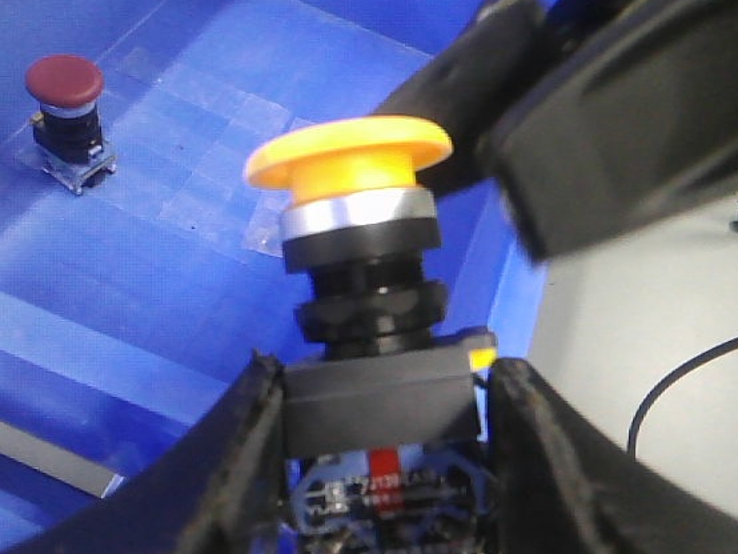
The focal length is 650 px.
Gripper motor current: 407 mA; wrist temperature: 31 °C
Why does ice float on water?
Ice is less dense than liquid water because its molecules spread out into an open crystal structure when it freezes.

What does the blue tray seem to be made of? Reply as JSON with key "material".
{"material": "plastic"}

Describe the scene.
A black gripper holds a push button with a yellow-orange cap and a black body. Behind it, another button with a dark red cap sits in a blue tray that has strips of clear tape on its surface. A pale surface with a thin black cable is visible to the right.

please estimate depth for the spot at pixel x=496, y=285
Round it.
9 inches

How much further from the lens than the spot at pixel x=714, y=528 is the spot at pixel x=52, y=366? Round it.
4 inches

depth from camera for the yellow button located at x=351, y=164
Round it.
5 inches

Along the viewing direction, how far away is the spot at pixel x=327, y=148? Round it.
4 inches

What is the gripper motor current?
407 mA

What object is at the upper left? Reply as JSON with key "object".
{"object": "red push button"}

